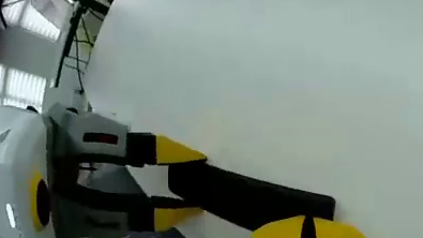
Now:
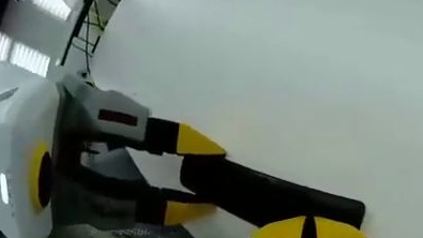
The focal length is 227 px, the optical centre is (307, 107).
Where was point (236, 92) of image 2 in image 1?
[212, 97]
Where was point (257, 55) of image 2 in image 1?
[229, 58]
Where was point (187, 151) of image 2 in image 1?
[167, 161]
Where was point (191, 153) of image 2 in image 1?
[170, 162]
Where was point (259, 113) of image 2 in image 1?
[234, 115]
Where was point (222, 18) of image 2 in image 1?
[197, 25]
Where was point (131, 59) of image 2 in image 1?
[120, 72]
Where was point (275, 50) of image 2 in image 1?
[245, 52]
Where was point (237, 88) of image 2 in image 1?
[213, 93]
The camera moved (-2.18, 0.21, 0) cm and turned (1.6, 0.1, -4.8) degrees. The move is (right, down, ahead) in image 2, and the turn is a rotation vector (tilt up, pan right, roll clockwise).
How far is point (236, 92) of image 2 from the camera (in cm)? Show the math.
In image 1: (212, 97)
Lens distortion: too large to triangulate
Depth ≈ 18.5 cm
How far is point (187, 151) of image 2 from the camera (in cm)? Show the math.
In image 1: (167, 161)
Lens distortion: too large to triangulate
Depth ≈ 13.7 cm
